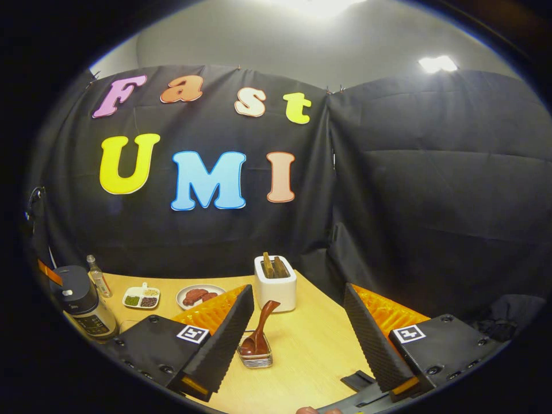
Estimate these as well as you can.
- How much distance separates the camera from the point at (371,239) in cm?
= 89.3
- For the point at (403,171) and the point at (449,206), how much farther from the camera is the first in cm?
= 21.2
- Would you say the point at (391,229) lies more than 60 cm from where the camera is? Return a boolean.
= true
- If I'm looking through this camera, how far away is the point at (168,222) in cm?
= 77.4
- From the camera, how far is the point at (280,236) in cm?
= 104.4
- the depth at the point at (290,181) in cm?
= 107.1
- If you measured straight from the point at (371,239) to the point at (449,206) with a ruler, what would you get in cm?
= 47.7
- how far the point at (290,181) from the point at (280,236)
Use cm.
= 36.1
